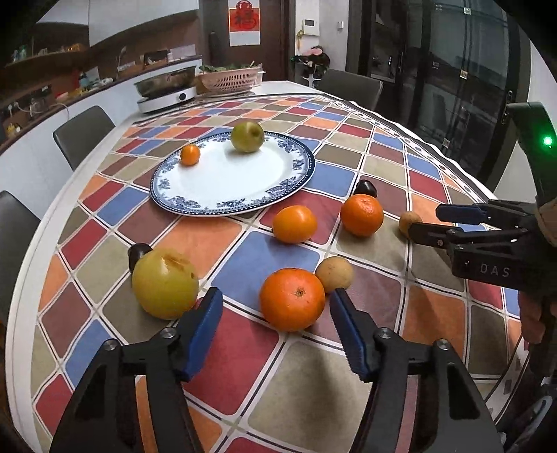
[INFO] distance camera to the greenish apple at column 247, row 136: 274 millimeters
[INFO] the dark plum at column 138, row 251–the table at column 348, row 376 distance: 182 millimeters
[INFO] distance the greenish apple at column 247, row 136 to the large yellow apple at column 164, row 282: 233 millimeters
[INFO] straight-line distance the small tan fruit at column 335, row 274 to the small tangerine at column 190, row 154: 249 millimeters
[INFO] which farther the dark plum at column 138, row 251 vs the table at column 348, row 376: the dark plum
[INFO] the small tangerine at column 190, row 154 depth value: 268 millimeters
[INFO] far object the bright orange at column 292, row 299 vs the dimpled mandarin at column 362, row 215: the dimpled mandarin
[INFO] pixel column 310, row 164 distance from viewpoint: 251 millimeters
